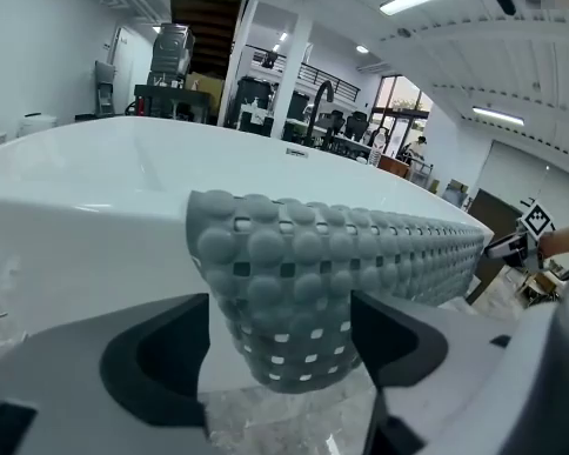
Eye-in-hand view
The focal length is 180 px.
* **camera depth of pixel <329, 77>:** 610 cm
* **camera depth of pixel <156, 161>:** 56 cm
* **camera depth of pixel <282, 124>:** 248 cm
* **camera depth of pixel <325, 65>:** 578 cm
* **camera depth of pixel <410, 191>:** 88 cm
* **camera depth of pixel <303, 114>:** 262 cm
